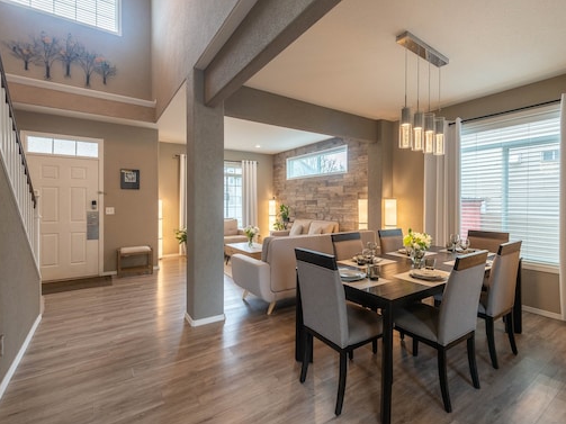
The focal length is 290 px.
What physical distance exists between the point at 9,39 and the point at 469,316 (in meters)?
6.79

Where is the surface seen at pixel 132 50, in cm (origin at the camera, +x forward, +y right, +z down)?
(538, -269, -293)

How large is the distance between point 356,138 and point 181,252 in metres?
4.88

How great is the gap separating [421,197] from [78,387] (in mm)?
4633

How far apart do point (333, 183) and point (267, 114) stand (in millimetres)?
2903

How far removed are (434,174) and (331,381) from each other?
3.36 m

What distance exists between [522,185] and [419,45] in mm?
2290

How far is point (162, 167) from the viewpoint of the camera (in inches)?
274

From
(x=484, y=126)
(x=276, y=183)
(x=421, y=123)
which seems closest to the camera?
(x=421, y=123)

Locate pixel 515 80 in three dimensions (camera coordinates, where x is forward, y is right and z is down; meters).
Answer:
(3.23, 2.80, -1.58)

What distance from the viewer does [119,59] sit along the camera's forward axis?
5279mm

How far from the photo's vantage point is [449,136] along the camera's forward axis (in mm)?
4020

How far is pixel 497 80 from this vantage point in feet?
10.7

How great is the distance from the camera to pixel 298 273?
7.01 ft

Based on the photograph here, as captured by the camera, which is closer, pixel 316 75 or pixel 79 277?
pixel 316 75

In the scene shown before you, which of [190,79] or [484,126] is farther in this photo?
[484,126]

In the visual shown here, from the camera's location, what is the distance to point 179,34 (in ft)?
11.9

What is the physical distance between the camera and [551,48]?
252 centimetres

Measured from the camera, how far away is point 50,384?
226 cm

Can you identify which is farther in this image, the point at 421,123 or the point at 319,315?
the point at 421,123

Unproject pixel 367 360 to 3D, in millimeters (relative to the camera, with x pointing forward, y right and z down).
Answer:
(2428, 717, 1239)

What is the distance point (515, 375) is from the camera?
2121 mm

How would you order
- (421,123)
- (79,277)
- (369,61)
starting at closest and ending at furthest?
(421,123), (369,61), (79,277)
